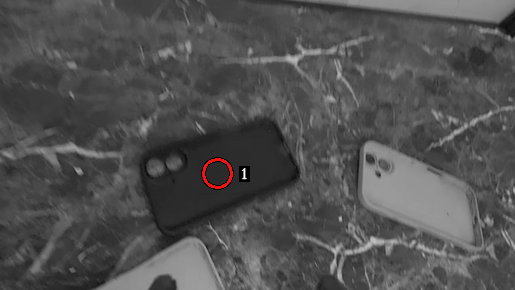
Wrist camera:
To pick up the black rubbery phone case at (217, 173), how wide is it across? 7.2 cm
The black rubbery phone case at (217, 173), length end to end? 15.1 cm
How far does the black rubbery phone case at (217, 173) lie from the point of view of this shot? 33.2 cm
